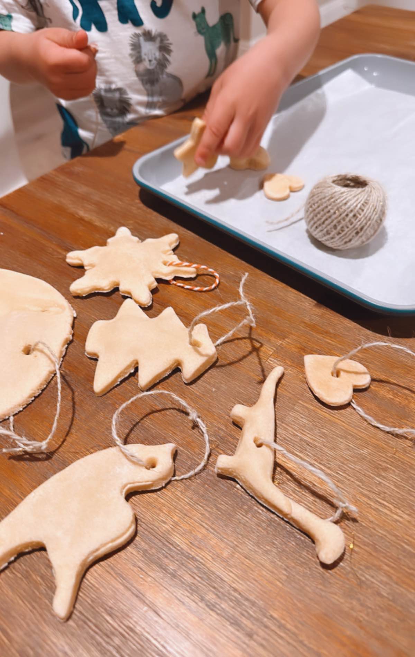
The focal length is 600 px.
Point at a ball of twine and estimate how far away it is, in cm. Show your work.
Location: (345, 210)
Edge pixels: (306, 223), (385, 197)
Size in pixels = √((385 − 306)² + (223 − 197)²) = 83 px
True size ≈ 5.2 cm
Distance from the camera = focal length × true size / size in pixels = 600 × 5.2 / 83 = 37.6 cm
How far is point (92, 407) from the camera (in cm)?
32.2
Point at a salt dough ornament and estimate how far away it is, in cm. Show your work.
Location: (263, 467)
Edge pixels: (237, 404), (322, 562)
Size in pixels = √((322 − 237)² + (562 − 404)²) = 179 px
True size ≈ 8.6 cm
Distance from the camera = focal length × true size / size in pixels = 600 × 8.6 / 179 = 28.8 cm
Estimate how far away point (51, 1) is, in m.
0.526
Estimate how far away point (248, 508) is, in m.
0.283
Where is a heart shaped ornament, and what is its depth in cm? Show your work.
Location: (333, 383)
Edge pixels: (305, 371), (368, 386)
Size in pixels = √((368 − 305)² + (386 − 371)²) = 65 px
True size ≈ 3.4 cm
Distance from the camera = focal length × true size / size in pixels = 600 × 3.4 / 65 = 31.4 cm
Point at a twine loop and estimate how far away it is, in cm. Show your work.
Location: (192, 418)
Edge pixels: (113, 415), (209, 445)
Size in pixels = √((209 − 113)² + (445 − 415)²) = 101 px
True size ≈ 5.1 cm
Distance from the camera = focal length × true size / size in pixels = 600 × 5.1 / 101 = 30.3 cm
